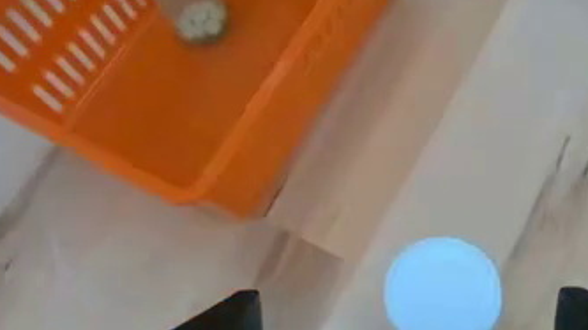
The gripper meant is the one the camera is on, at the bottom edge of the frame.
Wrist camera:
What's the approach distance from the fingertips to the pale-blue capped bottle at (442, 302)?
14 millimetres
